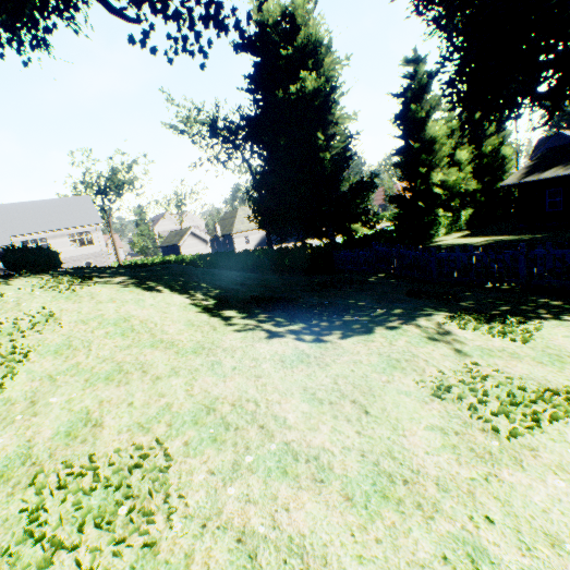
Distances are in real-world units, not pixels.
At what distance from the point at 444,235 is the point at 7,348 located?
34082 millimetres

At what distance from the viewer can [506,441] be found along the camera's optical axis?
3.64 m

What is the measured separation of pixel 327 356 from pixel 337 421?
1812 mm

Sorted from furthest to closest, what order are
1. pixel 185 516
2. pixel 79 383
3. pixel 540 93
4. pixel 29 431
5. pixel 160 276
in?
pixel 540 93 > pixel 160 276 > pixel 79 383 > pixel 29 431 > pixel 185 516

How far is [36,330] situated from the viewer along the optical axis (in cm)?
653

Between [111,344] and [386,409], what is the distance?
5.02 meters

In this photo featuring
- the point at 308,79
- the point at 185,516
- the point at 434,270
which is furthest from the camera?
the point at 308,79

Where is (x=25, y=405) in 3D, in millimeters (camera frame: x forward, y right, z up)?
(4492, -3580, -1673)

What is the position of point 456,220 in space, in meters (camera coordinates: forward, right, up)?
(33.93, 15.74, 5.86)

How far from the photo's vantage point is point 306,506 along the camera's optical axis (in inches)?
114

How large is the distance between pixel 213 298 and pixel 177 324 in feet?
7.47

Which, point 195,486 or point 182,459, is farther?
point 182,459

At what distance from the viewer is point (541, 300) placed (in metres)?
8.82

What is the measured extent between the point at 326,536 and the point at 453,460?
5.05ft

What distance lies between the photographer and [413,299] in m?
9.29

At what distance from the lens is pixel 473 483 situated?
3.12m

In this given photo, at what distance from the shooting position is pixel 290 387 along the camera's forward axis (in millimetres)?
4812

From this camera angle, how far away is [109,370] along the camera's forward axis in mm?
5460

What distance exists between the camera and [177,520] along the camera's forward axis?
2.75 meters

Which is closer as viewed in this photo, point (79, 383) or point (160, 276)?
point (79, 383)

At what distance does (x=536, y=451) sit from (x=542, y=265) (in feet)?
25.7

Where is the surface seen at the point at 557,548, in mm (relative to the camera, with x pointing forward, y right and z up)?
(2575, 1953, -1909)

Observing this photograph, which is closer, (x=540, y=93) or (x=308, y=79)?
(x=540, y=93)
